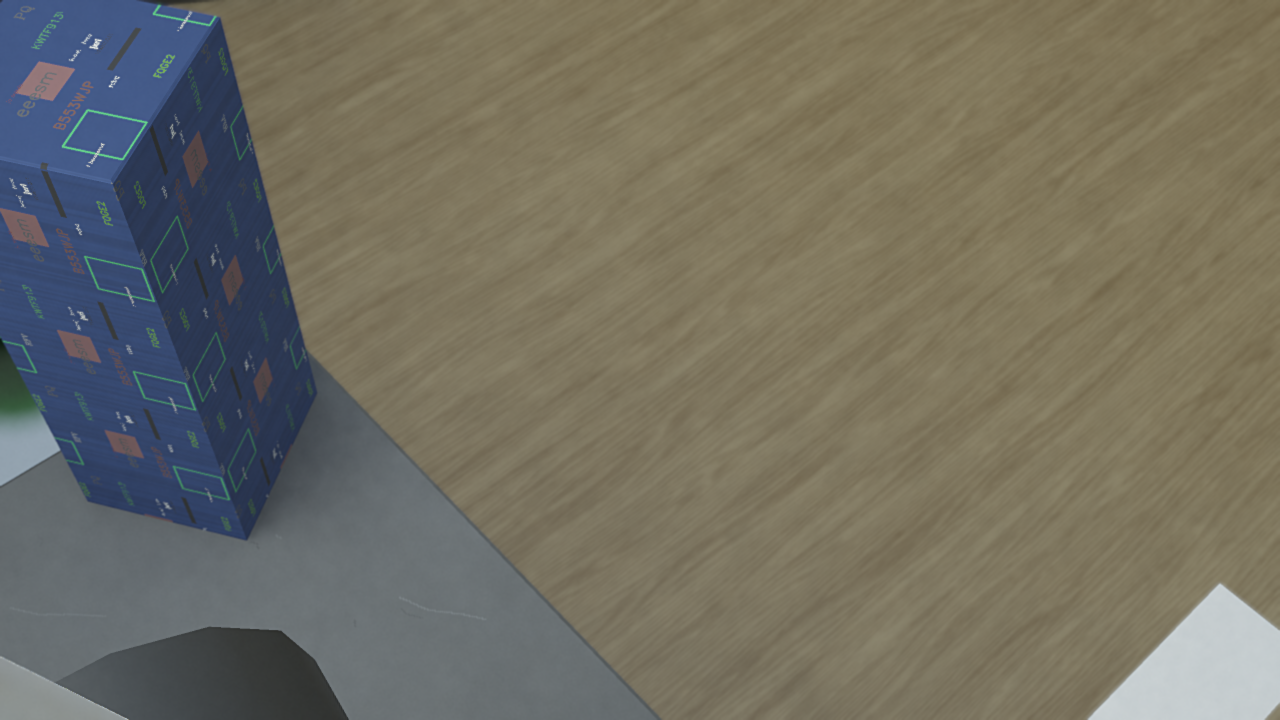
I want to know how far the box at (144, 261) is from the camera. Roughly is fine.
Somewhere near 17 inches.

How far does the camera sit from point (500, 658)? Roughly is fine.
About 21 inches.

Estimate how far from the lens point (169, 471) is. Roughly is fine.
Around 21 inches.

How long would a straight line from point (93, 292) to the box at (144, 261) be? Roughly is fine.
Somewhere around 1 inch.

depth from camera for point (93, 292)
Roughly is fine.
About 18 inches from the camera.

How far does point (334, 664) lie from the point of view of this shot? Roughly is fine.
Point (334, 664) sits about 21 inches away.

Estimate, in the real 3D scene, the distance from point (132, 541) to point (0, 347). Roughly is fine.
Close to 4 inches.

